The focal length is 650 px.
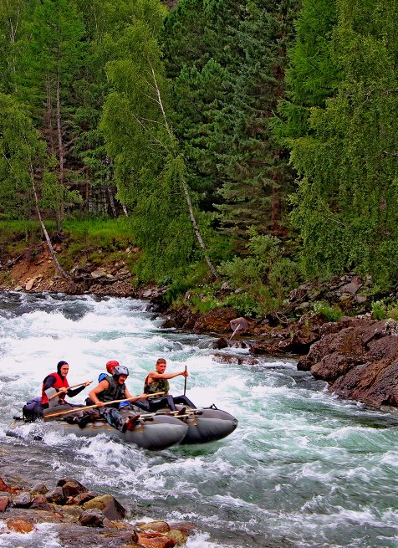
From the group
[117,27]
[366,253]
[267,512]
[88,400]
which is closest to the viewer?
[267,512]

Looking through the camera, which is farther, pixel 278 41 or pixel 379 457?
pixel 278 41

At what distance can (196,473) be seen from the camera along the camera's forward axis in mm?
9832

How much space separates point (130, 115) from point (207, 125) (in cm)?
324

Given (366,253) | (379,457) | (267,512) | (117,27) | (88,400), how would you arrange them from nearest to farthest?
(267,512) < (379,457) < (88,400) < (366,253) < (117,27)

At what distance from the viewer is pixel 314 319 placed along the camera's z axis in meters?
18.9

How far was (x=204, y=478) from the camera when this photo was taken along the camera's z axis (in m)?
9.62

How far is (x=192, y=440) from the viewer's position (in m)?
11.0

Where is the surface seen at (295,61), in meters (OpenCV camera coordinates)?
(3.29, -7.23, 22.37)

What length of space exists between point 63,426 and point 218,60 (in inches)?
891

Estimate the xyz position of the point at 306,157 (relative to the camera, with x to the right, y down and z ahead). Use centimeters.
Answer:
(278, -301, 1693)

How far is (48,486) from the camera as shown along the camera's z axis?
8.80 metres

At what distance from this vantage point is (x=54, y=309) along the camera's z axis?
26540 mm

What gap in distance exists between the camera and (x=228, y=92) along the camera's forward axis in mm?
27327

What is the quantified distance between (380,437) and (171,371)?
626 cm

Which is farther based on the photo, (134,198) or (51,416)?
(134,198)

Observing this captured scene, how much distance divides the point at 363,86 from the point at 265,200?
796 centimetres

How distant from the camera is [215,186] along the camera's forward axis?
87.9 feet

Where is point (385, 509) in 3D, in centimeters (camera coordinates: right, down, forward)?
(245, 310, 848)

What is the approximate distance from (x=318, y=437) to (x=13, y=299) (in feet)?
72.1

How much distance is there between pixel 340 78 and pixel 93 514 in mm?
17815

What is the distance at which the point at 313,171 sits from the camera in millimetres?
16829

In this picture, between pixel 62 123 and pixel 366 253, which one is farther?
pixel 62 123
